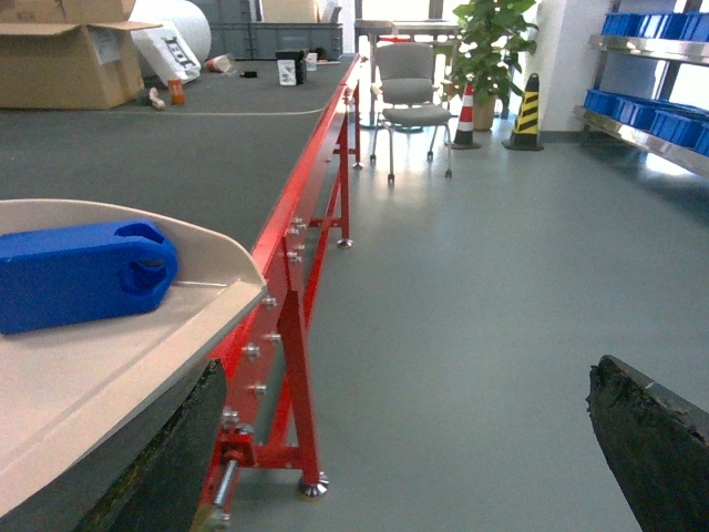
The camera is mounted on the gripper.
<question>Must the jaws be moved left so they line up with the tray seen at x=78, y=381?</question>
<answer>Yep</answer>
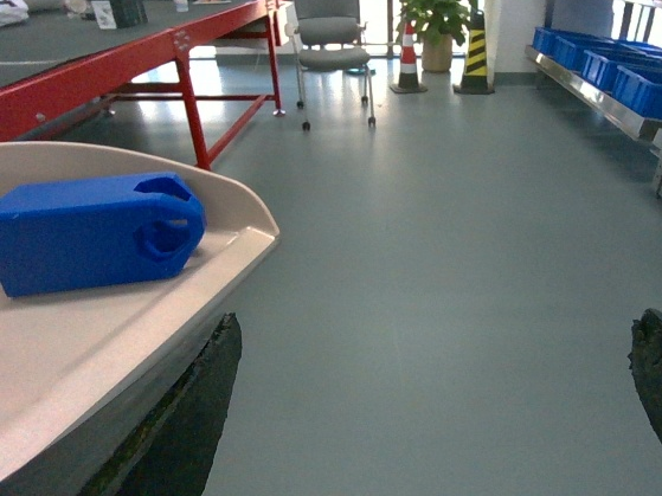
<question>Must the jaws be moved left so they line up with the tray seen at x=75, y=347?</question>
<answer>Yep</answer>
